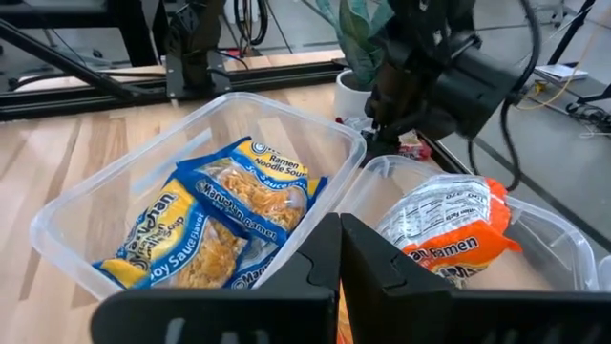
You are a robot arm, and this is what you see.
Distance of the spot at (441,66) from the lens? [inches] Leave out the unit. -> 11.7
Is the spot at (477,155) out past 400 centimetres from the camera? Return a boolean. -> false
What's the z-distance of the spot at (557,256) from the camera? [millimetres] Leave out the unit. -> 258
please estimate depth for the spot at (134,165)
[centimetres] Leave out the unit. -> 28.9
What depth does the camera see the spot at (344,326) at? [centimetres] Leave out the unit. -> 24.8
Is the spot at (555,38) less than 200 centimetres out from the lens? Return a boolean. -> false
